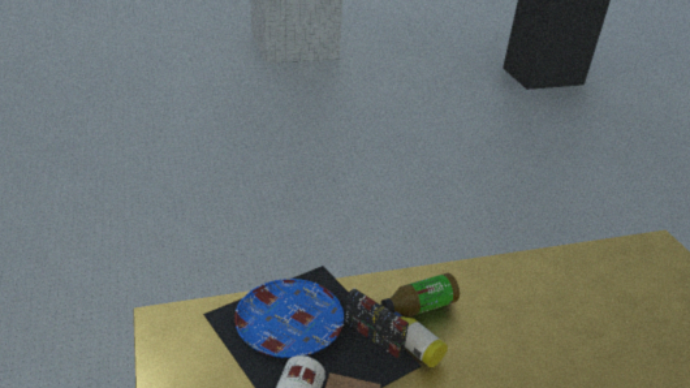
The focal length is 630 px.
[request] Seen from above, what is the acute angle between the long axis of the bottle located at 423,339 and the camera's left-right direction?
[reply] 49°
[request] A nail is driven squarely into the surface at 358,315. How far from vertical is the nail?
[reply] 90°
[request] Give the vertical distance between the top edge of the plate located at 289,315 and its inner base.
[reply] 15 millimeters
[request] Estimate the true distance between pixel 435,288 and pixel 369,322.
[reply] 150 millimeters
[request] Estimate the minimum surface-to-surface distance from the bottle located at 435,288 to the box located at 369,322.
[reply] 36 millimeters
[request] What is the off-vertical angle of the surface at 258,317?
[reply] 90°
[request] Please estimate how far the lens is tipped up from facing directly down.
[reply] 56°
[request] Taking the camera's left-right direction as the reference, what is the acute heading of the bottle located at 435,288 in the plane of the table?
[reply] 25°
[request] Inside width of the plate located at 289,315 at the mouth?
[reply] 191 millimeters
